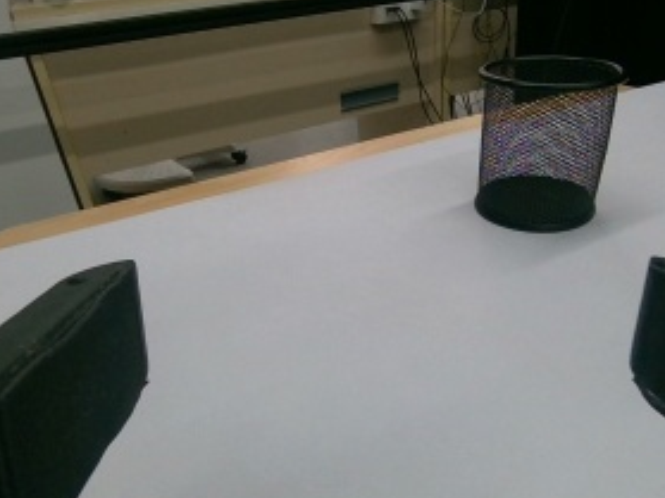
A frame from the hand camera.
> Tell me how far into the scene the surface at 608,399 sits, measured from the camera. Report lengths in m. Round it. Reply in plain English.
The estimated depth of the surface at 608,399 from the camera is 0.22 m.
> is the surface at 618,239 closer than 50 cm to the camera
Yes.
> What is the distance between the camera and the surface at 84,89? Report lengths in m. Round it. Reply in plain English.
The surface at 84,89 is at a depth of 1.28 m.
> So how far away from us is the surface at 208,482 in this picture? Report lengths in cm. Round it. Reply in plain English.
The distance between the lens and the surface at 208,482 is 20 cm.
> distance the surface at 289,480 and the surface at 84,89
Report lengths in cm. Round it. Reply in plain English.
Measured in 3D, the distance from the surface at 289,480 to the surface at 84,89 is 133 cm.
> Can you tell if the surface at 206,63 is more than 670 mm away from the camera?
Yes.
